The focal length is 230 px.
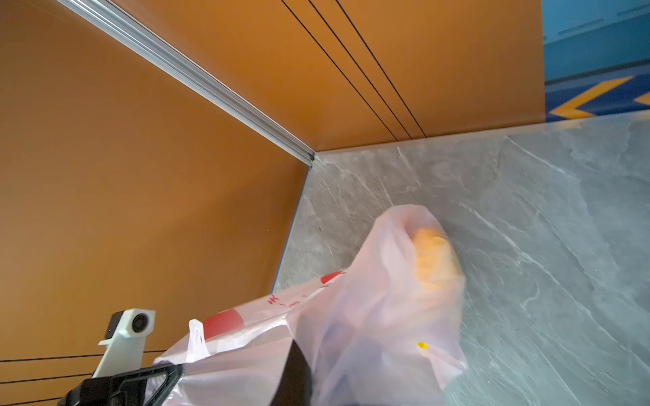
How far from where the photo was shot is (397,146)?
0.576 meters

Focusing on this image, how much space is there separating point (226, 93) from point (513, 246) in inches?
27.75

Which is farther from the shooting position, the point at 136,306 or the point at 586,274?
the point at 136,306

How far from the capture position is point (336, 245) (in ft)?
1.990

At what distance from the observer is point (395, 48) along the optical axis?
362 millimetres

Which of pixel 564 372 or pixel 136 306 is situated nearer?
pixel 564 372

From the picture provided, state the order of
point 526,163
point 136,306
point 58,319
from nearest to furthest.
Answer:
point 526,163 < point 58,319 < point 136,306

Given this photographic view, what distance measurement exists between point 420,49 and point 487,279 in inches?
14.00

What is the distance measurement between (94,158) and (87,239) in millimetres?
158

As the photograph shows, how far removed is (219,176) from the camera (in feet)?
2.115

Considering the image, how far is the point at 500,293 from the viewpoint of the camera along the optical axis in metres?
0.351

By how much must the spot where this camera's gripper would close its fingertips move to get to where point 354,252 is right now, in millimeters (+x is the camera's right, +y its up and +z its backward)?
(88, -73, -465)

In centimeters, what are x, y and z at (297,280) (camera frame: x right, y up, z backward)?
(-6.2, -22.2, -66.5)

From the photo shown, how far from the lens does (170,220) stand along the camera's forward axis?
1.878 ft

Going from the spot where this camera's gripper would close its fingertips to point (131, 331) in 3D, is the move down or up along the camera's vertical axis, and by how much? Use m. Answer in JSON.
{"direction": "down", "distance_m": 0.108}

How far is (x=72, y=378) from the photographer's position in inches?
18.20

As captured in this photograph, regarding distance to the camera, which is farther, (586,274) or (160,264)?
(160,264)

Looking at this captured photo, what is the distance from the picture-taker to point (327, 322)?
9.1cm

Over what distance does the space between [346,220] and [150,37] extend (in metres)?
0.597

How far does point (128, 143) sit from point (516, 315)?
788 mm

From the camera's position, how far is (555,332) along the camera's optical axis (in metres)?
0.302

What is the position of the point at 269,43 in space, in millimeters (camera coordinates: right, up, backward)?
(-91, 274, -430)

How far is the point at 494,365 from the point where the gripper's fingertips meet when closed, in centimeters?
38.8

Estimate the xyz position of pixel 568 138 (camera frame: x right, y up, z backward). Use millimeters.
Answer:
(393, 87, -357)

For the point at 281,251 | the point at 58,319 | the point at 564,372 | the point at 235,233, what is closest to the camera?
the point at 564,372

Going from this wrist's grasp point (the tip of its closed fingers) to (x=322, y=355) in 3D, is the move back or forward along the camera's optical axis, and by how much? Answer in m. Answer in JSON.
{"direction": "back", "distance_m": 0.022}

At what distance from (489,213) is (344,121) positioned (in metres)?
0.370
